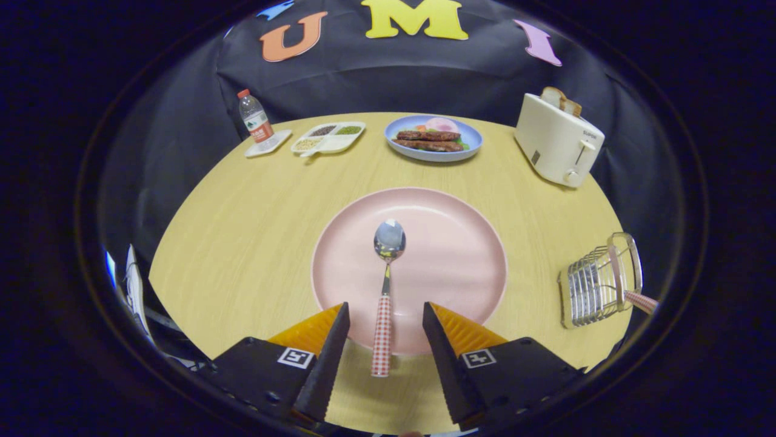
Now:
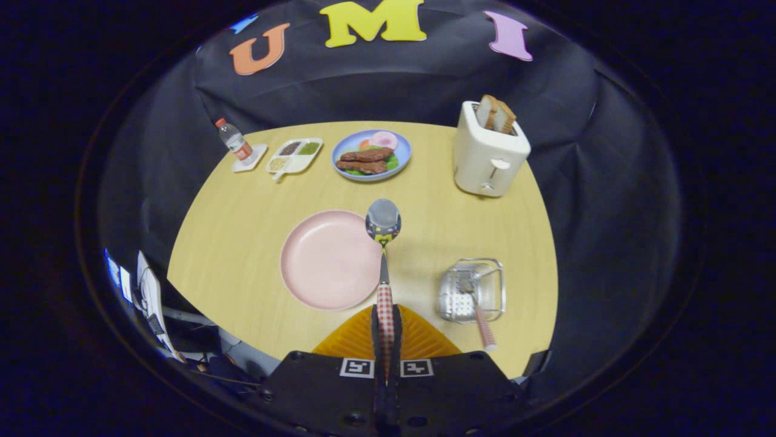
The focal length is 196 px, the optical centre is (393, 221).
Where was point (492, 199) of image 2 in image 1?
[571, 191]
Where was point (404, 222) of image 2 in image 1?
[496, 208]
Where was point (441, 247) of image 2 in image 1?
[549, 240]
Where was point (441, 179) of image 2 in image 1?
[517, 167]
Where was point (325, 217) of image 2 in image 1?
[390, 199]
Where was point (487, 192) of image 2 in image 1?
[572, 180]
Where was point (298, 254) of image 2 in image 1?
[344, 255]
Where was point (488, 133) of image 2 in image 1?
[568, 116]
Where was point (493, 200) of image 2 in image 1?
[572, 192]
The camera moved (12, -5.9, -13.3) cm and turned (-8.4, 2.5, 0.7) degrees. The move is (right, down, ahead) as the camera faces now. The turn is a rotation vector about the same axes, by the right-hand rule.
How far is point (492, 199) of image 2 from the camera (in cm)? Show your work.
In image 1: (571, 191)
Lens distortion: too large to triangulate
Depth by eye ~ 40.5 cm
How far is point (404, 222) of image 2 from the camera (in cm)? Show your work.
In image 1: (496, 208)
Lens distortion: too large to triangulate
Depth by eye ~ 38.0 cm
